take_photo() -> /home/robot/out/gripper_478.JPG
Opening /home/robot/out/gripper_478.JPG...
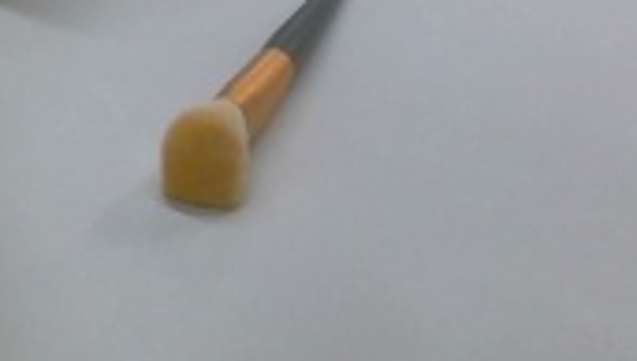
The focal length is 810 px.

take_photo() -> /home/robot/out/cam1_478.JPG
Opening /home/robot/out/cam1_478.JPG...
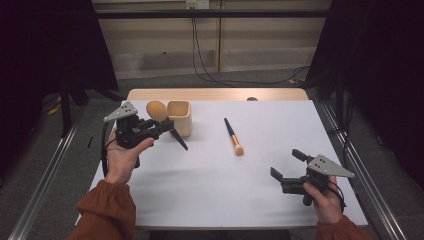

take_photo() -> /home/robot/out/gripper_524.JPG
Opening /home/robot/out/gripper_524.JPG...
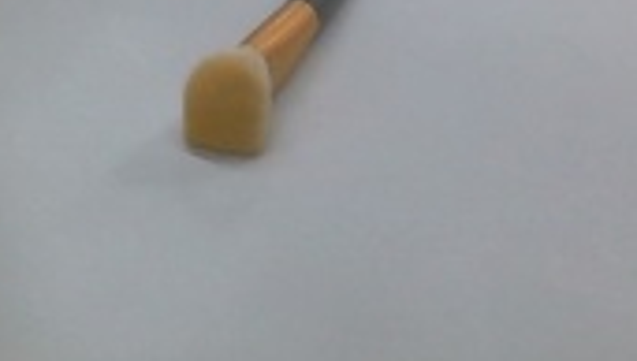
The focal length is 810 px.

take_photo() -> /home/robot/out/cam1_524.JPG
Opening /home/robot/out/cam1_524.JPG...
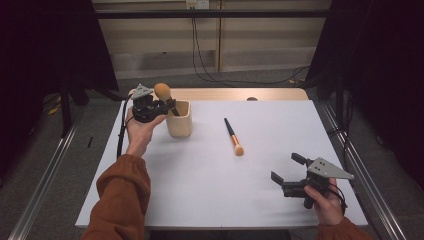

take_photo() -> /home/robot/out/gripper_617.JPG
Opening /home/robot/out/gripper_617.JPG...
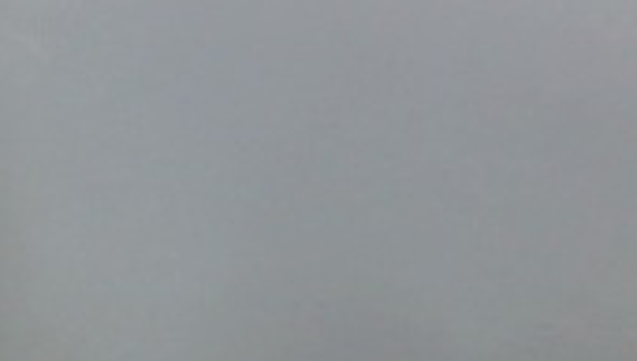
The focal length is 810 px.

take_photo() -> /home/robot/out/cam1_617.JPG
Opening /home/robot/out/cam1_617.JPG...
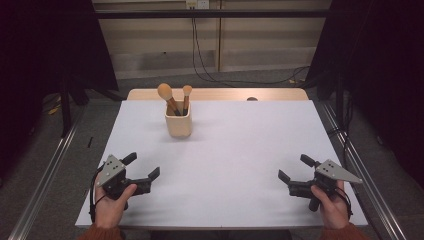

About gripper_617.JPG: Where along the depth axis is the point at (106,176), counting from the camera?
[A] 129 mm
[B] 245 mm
B
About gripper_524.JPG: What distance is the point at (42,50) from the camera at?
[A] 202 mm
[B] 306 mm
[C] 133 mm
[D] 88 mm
B
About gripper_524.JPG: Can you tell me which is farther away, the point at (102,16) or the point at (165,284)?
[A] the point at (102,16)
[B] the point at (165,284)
A
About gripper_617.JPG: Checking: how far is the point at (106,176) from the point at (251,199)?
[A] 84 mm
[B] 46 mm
B
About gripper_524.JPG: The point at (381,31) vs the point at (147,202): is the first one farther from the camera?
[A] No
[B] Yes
B
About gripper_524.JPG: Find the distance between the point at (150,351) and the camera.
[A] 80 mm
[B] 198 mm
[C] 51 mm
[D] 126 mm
B
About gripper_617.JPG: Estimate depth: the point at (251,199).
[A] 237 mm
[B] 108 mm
A
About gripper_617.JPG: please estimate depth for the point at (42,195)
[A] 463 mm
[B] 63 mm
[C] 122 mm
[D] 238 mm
D
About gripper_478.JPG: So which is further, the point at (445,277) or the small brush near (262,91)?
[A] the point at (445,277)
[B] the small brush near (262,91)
B
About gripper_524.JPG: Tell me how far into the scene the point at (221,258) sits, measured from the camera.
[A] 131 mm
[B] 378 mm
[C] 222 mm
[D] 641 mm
C
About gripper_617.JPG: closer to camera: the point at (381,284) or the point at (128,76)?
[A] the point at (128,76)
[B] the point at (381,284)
B
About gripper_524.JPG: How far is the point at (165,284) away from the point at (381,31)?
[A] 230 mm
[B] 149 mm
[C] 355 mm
B
